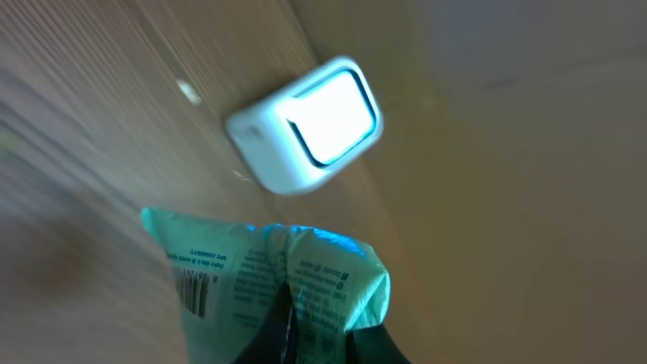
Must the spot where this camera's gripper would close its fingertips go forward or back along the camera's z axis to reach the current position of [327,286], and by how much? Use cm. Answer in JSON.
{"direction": "back", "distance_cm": 1.7}

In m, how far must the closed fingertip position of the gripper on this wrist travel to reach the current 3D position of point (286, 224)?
0.260

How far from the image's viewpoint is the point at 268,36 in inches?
13.69

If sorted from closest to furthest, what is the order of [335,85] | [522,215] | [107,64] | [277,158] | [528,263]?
[107,64]
[335,85]
[277,158]
[522,215]
[528,263]

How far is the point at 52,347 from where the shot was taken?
0.219 metres

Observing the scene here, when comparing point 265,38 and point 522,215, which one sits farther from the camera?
point 522,215

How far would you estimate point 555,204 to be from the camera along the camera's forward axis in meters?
0.360

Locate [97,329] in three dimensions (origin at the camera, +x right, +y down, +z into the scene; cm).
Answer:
(-16.2, 10.8, 23.5)

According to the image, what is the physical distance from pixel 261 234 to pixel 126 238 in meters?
0.202

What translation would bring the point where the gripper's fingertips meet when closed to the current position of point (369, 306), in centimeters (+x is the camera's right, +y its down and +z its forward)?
(1.1, -0.7, -2.2)

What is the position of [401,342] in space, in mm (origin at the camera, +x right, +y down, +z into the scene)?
(119, 236, 477)

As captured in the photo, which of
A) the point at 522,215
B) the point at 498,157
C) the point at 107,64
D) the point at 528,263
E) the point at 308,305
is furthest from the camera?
the point at 528,263

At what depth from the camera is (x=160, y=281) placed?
0.871ft

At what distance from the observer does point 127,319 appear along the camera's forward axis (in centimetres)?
24.9

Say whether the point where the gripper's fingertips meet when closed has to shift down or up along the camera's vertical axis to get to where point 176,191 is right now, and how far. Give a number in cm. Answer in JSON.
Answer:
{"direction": "up", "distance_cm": 2.6}

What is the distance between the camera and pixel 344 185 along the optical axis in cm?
41.4

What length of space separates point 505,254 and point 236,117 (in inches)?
15.55

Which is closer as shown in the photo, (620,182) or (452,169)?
(620,182)

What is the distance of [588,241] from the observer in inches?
14.21

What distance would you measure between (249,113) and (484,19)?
0.230 m

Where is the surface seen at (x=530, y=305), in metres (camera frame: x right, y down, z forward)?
(0.308, 0.184, 0.477)

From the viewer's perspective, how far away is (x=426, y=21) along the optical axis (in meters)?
0.324

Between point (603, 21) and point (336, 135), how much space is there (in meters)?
0.224

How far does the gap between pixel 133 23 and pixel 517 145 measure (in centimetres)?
38.0

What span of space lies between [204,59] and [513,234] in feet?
1.358

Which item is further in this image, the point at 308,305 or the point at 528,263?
the point at 528,263

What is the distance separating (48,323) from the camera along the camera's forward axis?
0.715ft
